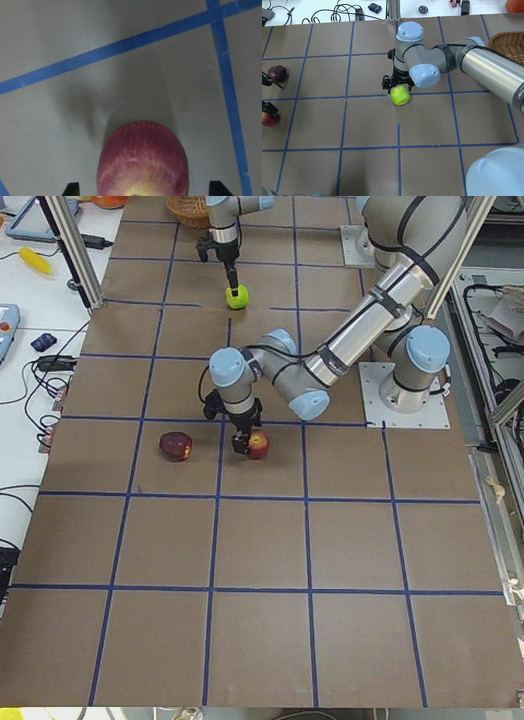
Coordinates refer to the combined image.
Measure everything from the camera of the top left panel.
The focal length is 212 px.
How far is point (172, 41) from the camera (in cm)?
16.5
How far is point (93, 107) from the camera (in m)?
0.180
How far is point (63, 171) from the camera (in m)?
0.200
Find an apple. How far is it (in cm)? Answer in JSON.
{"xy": [142, 171], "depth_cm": 13.7}
